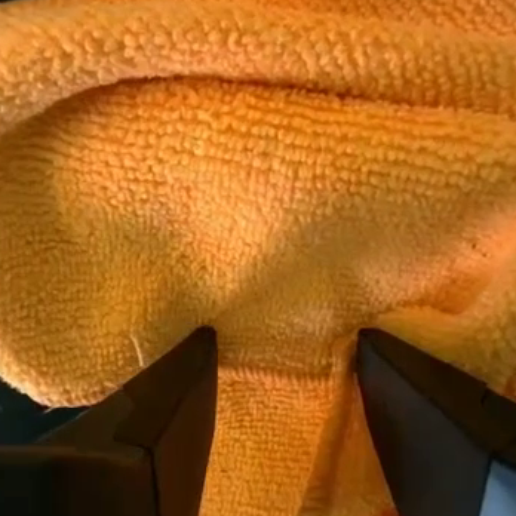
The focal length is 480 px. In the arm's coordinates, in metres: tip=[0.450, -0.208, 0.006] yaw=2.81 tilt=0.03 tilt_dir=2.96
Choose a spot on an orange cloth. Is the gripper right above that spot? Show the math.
Orange cloth: at (278, 275)
Spot straight below the gripper: (290, 347)
Offset right in the image ~ -0.004 m
Offset up in the image ~ 0.020 m
Image right, in the arm's axes = (cos(yaw), sin(yaw)) = (cos(2.81), sin(2.81)) = (-0.946, 0.326)
Image up, in the arm's axes = (-sin(yaw), cos(yaw)) = (-0.326, -0.946)
Move = offset right * image right + offset up * image up = -0.004 * (-0.946, 0.326) + 0.020 * (-0.326, -0.946) = (-0.003, -0.020) m
Goal = tip + move = (0.450, -0.208) + (-0.003, -0.020) = (0.447, -0.228) m
Length of the move = sqrt((-0.003)**2 + (-0.020)**2) = 0.02022 m
Lined up (within 0.02 m)? 0.02022 >= 0.02, so no
